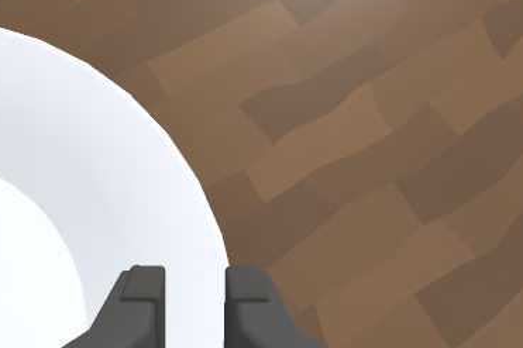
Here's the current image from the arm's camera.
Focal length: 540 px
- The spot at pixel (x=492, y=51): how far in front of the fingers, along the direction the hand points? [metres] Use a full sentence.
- The approach depth from the fingertips to the spot at pixel (x=492, y=51) is about 0.132 m.
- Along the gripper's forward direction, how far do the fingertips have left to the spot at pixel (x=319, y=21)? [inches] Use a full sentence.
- Measured along the approach axis, the fingertips are short of the spot at pixel (x=319, y=21) by 5.4 in.
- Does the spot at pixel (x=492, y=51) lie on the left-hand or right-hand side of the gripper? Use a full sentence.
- Relative to my fingers, the spot at pixel (x=492, y=51) is on my right.
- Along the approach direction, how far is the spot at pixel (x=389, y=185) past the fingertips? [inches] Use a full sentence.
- In the pointing direction, the distance still to close between the jaws and the spot at pixel (x=389, y=185) is 3.8 in.
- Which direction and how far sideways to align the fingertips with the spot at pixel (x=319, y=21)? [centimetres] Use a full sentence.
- Relative to the jaws, the side-to-side position of the spot at pixel (x=319, y=21) is 5.8 cm to the right.
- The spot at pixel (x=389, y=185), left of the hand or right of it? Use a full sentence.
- In this image, the spot at pixel (x=389, y=185) sits on the gripper's right.
